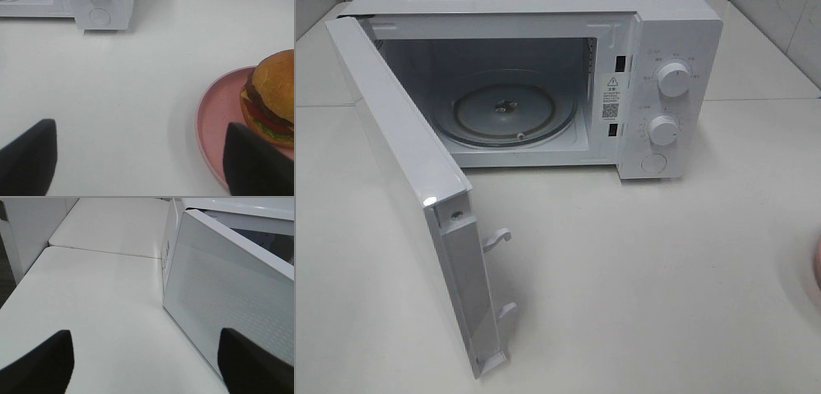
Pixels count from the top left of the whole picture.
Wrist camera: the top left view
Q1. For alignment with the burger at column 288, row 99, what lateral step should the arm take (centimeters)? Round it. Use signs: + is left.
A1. -16

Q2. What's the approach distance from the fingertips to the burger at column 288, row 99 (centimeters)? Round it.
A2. 18

